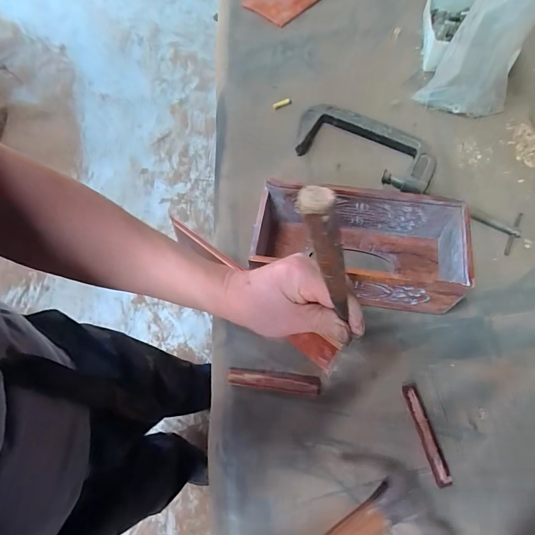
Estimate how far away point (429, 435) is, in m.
0.427
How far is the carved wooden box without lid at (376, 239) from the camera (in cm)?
48.0
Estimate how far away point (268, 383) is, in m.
0.453
